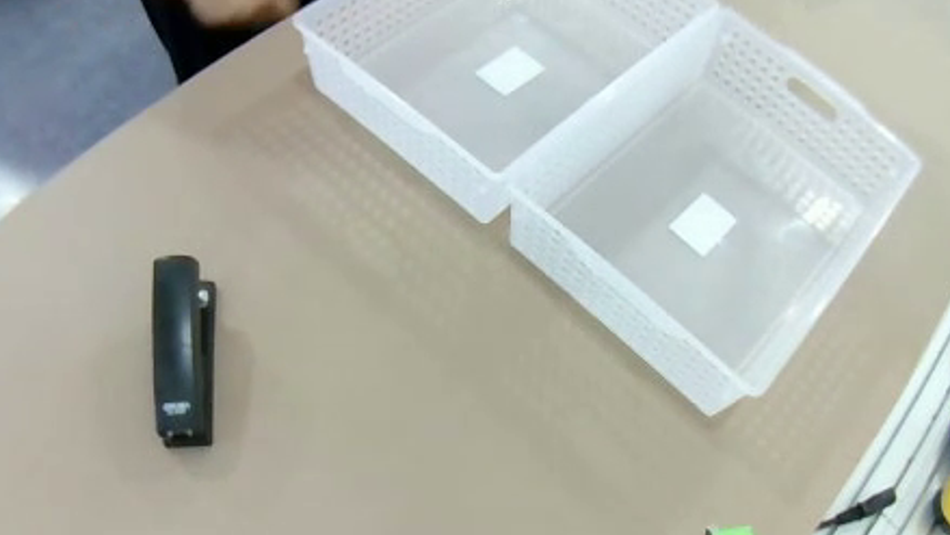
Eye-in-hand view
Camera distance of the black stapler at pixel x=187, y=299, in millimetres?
About 479 mm
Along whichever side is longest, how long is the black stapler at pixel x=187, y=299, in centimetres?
About 12.0 cm
